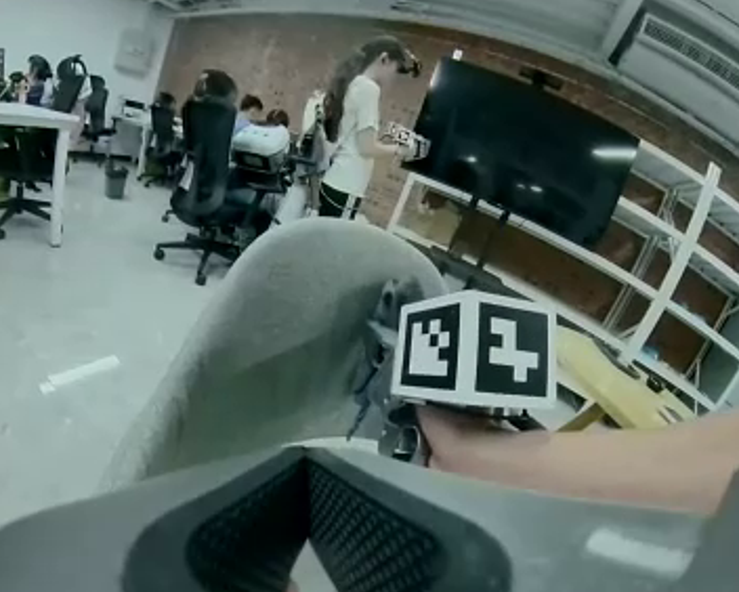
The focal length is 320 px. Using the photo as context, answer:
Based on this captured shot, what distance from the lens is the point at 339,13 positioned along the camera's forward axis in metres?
2.634

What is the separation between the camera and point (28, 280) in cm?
93.1

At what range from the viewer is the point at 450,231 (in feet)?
7.675

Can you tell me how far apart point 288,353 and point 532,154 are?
175.7 cm

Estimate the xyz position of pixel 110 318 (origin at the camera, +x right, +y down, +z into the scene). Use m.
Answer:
(-1.057, 0.098, 1.036)

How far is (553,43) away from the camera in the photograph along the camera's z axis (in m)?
2.114

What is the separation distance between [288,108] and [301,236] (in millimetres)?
3533

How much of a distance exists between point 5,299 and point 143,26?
15.854ft

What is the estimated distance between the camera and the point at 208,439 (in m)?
0.242

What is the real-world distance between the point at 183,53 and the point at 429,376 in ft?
17.853

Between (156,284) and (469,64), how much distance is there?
2083 mm

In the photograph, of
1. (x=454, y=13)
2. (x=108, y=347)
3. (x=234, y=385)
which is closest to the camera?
(x=234, y=385)

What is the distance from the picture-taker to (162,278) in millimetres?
1475

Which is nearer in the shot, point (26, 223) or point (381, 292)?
point (381, 292)

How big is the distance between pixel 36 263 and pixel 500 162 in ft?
8.096

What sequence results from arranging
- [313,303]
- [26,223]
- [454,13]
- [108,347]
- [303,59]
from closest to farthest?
[313,303], [108,347], [26,223], [454,13], [303,59]

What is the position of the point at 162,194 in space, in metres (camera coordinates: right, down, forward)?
(-2.197, -1.125, 2.869)

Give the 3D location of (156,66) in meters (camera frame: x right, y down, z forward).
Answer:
(-3.089, -3.594, 3.492)

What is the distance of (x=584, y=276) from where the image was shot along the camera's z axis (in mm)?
2456

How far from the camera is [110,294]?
45.46 inches

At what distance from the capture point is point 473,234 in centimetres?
262.9

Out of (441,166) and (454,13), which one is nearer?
(441,166)

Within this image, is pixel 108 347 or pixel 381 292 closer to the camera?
pixel 381 292
